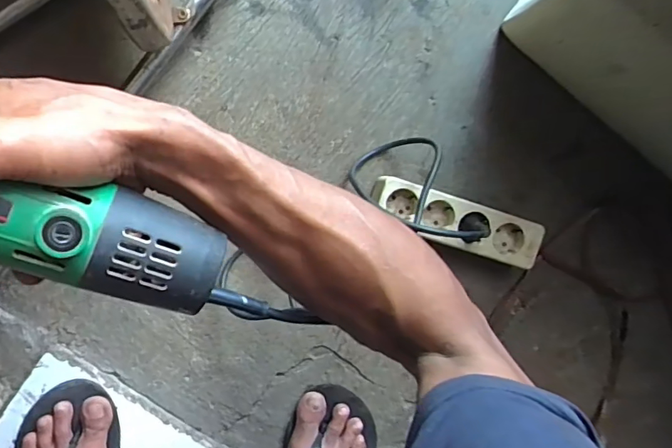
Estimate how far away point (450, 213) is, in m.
0.57
